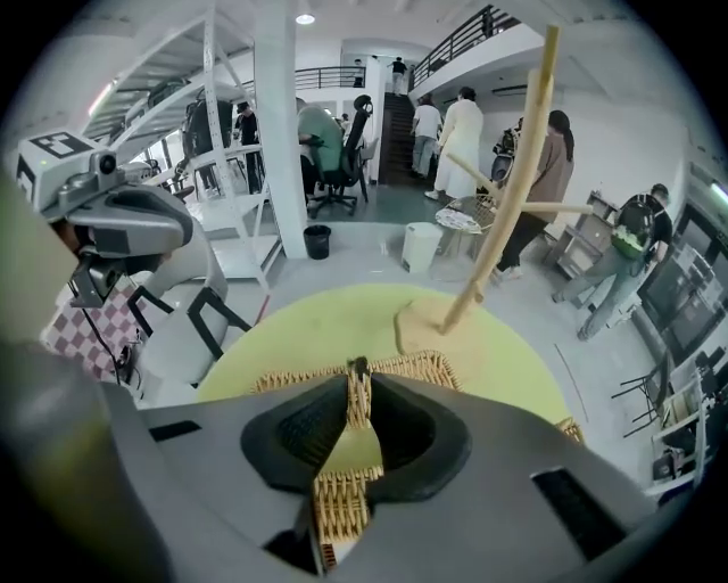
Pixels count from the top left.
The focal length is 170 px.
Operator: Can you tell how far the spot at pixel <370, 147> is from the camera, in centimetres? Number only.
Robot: 168.7
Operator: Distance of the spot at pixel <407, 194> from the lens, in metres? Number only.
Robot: 2.483
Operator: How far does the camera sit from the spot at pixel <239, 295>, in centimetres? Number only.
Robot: 128.5
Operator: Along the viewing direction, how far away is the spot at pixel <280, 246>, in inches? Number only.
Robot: 61.6
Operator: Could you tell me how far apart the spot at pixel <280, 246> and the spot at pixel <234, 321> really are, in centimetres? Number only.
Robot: 114.0
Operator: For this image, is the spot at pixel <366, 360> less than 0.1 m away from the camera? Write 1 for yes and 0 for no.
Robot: 0
